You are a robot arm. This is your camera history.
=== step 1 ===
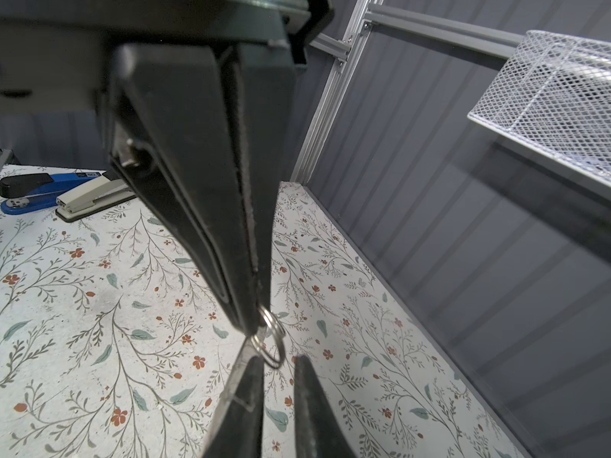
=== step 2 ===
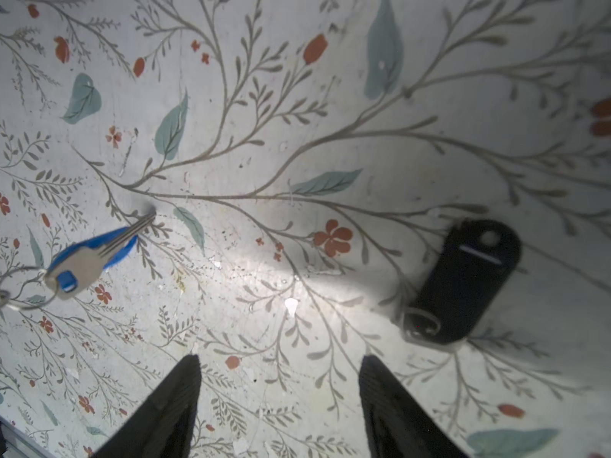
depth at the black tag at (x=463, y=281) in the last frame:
10cm.
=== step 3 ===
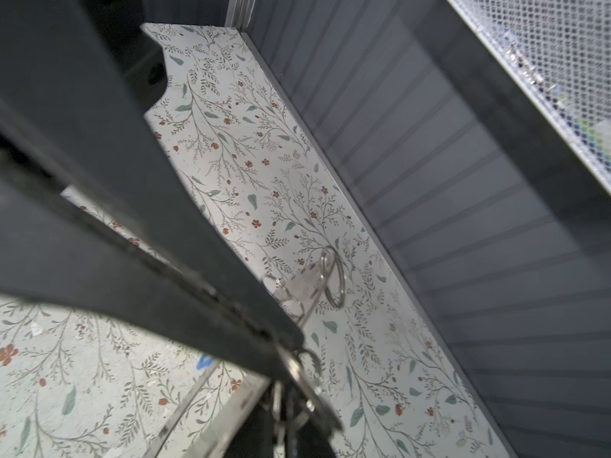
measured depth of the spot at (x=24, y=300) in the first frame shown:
30cm.
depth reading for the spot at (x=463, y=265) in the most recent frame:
52cm.
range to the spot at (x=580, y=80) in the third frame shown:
29cm.
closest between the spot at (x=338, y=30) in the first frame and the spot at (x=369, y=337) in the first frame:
The spot at (x=369, y=337) in the first frame.
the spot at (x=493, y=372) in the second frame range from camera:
11cm.
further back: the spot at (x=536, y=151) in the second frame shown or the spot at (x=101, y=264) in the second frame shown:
The spot at (x=101, y=264) in the second frame shown.
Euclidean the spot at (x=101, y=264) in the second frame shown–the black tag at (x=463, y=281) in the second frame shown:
15cm.
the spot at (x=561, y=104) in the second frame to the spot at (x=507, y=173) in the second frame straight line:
2cm.
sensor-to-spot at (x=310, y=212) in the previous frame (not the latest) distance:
11cm.
